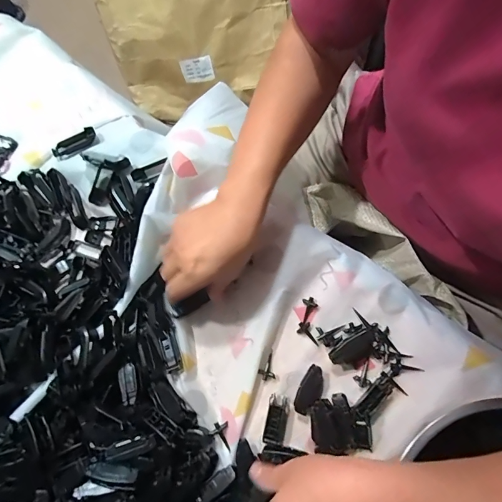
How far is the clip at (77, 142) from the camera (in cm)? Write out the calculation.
Edges: (54, 156), (95, 132)
Real span ≈ 5.9 cm
Apparent span = √((95 − 54)² + (156 − 132)²) = 48 px
Focal length ≈ 350 px
Distance = focal length × real span ÷ apparent span = 350 × 5.9 ÷ 48 = 43.0 cm
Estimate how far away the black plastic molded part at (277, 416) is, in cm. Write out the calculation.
Edges: (281, 396), (271, 445)
Real span ≈ 5.2 cm
Apparent span = √((281 − 271)² + (445 − 396)²) = 50 px
Distance = focal length × real span ÷ apparent span = 350 × 5.2 ÷ 50 = 36.4 cm
